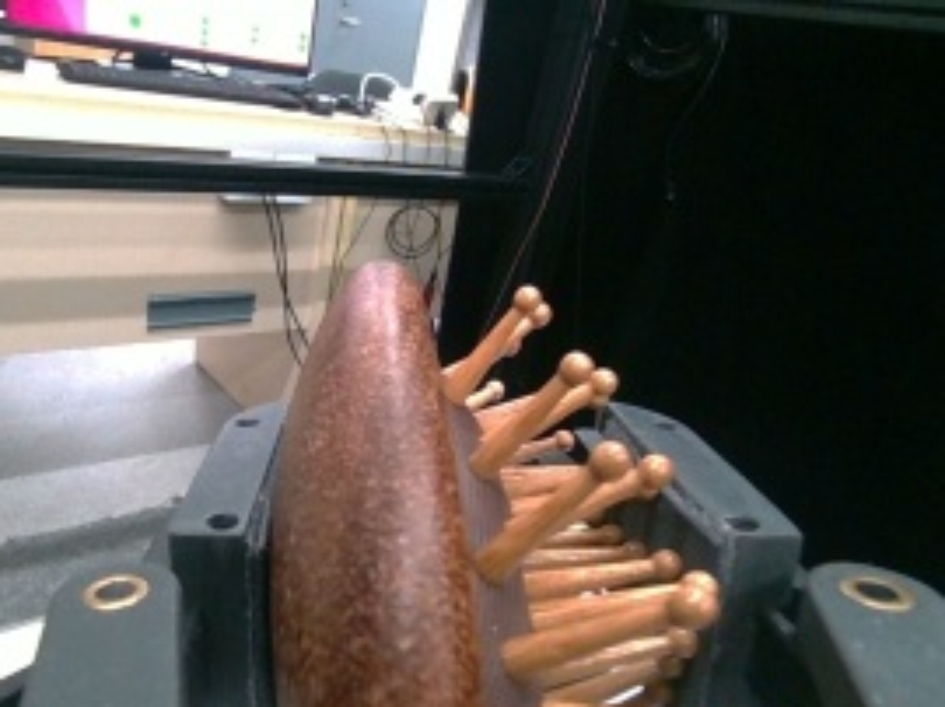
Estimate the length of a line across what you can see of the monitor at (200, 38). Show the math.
Physical size ~ 55.2 cm
Opposite edges: (26, 38), (309, 38)
Apparent size = 309 - 26 = 283 px
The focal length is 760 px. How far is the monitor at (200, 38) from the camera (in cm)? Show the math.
Distance = focal length * physical size / apparent size = 760 * 55.2 / 283 = 148.2 cm
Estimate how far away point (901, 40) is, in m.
0.974
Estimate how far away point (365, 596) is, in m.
0.066
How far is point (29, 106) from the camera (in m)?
1.084
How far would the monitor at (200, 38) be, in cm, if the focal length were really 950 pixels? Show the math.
Distance = focal length * physical size / apparent size = 950 * 55.2 / 283 = 185.3 cm
